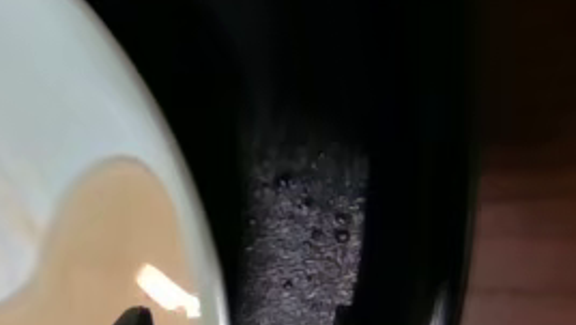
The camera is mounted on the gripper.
| pixel (50, 317) distance to camera | 14.6 cm |
| lens-to-pixel (319, 115) distance | 13.2 cm |
| true distance pixel (319, 115) to pixel (476, 149) | 3.0 cm |
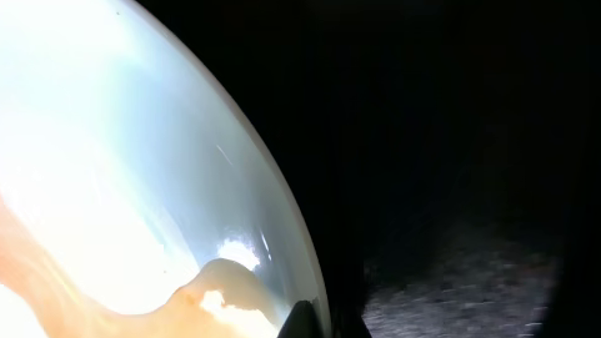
| pixel (148, 223) distance to camera | 10.3 cm |
| lens-to-pixel (75, 147) distance | 10.1 cm |
| true distance pixel (269, 1) to pixel (457, 169) | 5.4 cm |
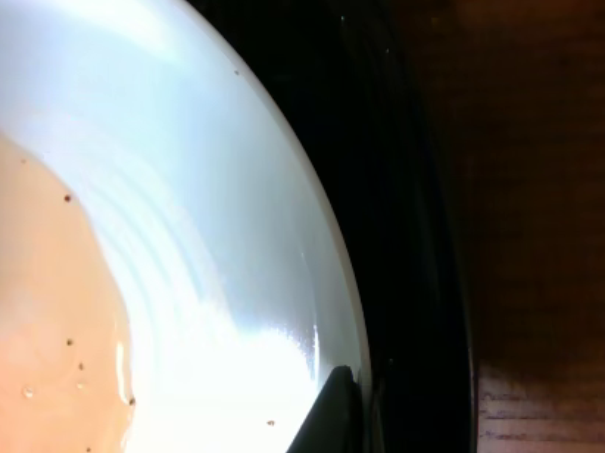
| pixel (109, 80) distance to camera | 10.8 cm |
| lens-to-pixel (108, 422) distance | 12.8 cm |
| true distance pixel (108, 422) to pixel (119, 446) | 0.7 cm |
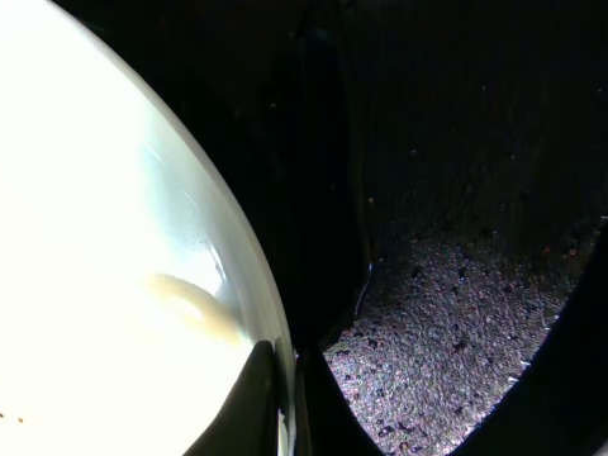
| pixel (394, 36) distance to camera | 7.7 cm |
| lens-to-pixel (550, 228) distance | 8.8 cm |
| true distance pixel (550, 228) to pixel (542, 165) | 1.4 cm |
